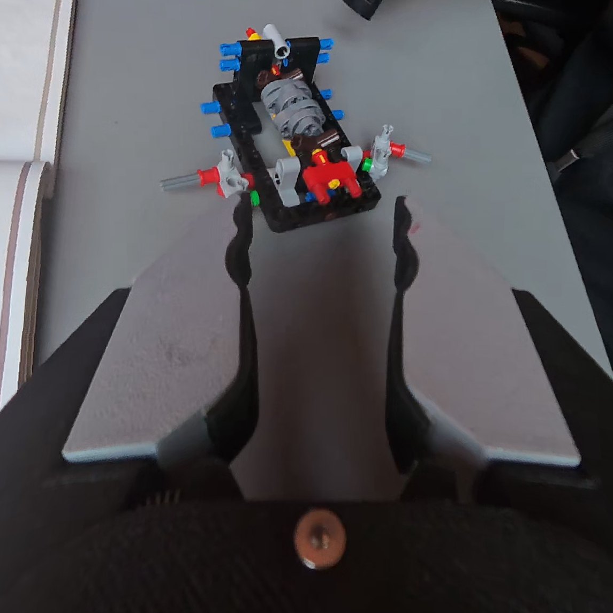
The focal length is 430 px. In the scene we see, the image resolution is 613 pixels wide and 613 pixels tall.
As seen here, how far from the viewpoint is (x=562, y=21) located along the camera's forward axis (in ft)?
1.255

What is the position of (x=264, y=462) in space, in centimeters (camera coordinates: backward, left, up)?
(-15.8, 1.4, -5.1)

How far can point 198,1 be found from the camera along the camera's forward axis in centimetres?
23.4

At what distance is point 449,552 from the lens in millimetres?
53

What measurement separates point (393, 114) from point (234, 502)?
235 mm

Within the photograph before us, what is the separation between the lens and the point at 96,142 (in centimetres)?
18.7

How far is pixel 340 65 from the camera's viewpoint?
0.798 ft

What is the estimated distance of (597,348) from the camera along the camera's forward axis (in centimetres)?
20.9

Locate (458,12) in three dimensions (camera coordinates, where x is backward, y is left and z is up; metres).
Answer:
(-0.297, -0.119, 0.229)

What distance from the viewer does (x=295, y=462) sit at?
0.161 meters

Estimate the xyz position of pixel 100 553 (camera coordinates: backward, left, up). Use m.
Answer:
(-0.055, 0.023, -0.027)

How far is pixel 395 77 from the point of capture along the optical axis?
0.251m

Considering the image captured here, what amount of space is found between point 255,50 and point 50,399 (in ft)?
0.545

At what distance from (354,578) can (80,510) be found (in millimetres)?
36

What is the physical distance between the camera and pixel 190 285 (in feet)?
0.312
